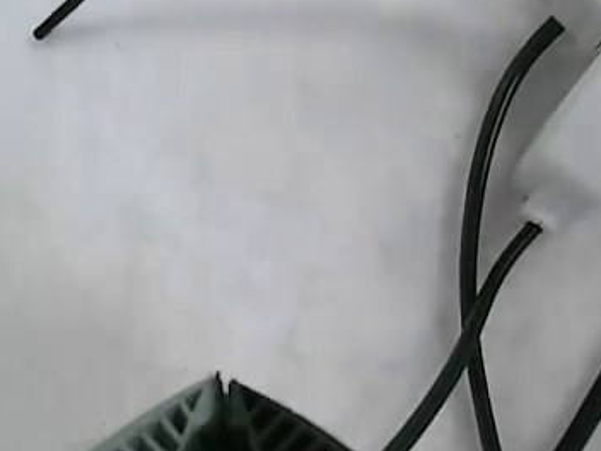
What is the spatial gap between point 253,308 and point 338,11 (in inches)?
2.72

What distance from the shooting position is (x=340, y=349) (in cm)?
16.1

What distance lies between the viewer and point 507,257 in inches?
6.05

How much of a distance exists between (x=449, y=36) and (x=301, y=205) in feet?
0.161

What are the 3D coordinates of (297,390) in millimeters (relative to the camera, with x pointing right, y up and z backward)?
(-1, -34, -160)

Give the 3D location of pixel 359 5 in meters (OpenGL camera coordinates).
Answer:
(0.013, 0.049, -0.176)

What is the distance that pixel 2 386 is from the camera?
16.5 centimetres

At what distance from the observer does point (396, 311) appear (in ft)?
0.531

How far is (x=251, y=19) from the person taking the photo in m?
0.178

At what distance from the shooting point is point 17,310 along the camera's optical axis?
0.552 feet

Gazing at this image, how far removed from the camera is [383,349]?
0.526 ft

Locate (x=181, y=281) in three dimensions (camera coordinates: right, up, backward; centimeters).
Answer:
(-2.6, -1.2, -16.7)

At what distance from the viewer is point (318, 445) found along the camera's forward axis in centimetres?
10.1

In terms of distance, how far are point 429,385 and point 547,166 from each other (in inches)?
1.91

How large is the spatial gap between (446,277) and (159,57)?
81 mm

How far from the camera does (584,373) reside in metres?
0.155
